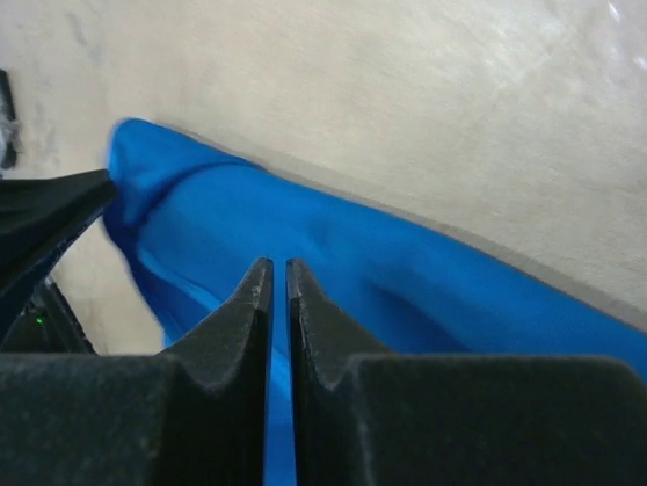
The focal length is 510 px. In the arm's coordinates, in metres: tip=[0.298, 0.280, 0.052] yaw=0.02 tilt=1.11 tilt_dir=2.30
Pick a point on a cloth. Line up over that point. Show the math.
Cloth: pixel (204, 214)
Where the gripper would land: (333, 257)
Offset right in the image ≈ -0.079 m
Offset up in the image ≈ 0.006 m
Image right, in the arm's axes = (cos(yaw), sin(yaw)) = (cos(0.02), sin(0.02)) = (1.000, 0.020)
Image up, in the arm's axes = (-sin(yaw), cos(yaw)) = (-0.020, 1.000)
Move = offset right × image right + offset up × image up = -0.079 × (1.000, 0.020) + 0.006 × (-0.020, 1.000) = (-0.079, 0.004) m
New position = tip + move = (0.298, 0.280) + (-0.079, 0.004) = (0.219, 0.284) m
Length of the move = √((-0.079)² + 0.004²) = 0.079 m
Lined up already (within 0.02 m)? 0.079 ≥ 0.02, so no
